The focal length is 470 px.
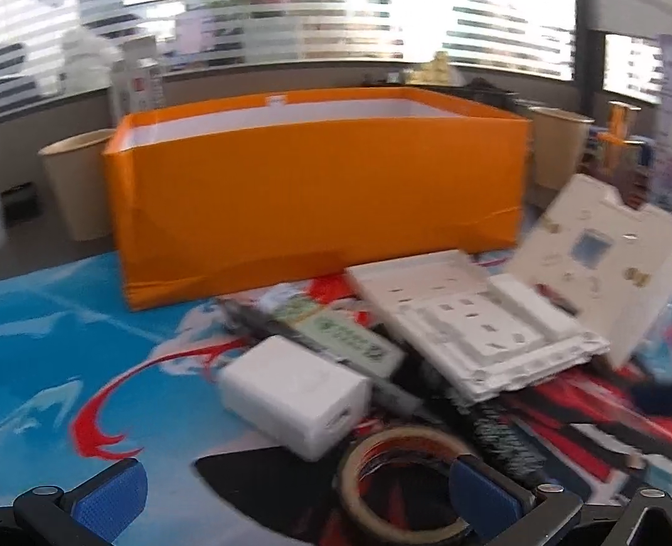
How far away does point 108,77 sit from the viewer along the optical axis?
514mm

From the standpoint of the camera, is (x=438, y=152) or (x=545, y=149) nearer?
(x=438, y=152)

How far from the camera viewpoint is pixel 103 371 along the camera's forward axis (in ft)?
0.75

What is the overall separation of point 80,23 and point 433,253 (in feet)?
1.69

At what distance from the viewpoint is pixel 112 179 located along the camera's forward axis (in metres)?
0.24

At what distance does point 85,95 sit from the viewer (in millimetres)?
507

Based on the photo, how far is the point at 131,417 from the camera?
0.20 meters

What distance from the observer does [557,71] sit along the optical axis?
2.195ft

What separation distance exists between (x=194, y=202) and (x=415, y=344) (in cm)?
14.5

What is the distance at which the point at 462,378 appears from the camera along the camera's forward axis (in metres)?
0.19

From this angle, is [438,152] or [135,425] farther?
[438,152]

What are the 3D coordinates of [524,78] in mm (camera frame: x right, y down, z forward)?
(300, -320, 663)

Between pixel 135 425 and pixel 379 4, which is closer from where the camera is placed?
pixel 135 425

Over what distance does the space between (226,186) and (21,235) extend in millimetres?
307

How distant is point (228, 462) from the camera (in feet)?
0.60

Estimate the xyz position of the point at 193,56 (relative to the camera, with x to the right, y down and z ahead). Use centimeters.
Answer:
(-17.4, -28.4, 53.7)

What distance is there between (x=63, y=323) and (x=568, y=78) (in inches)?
31.33
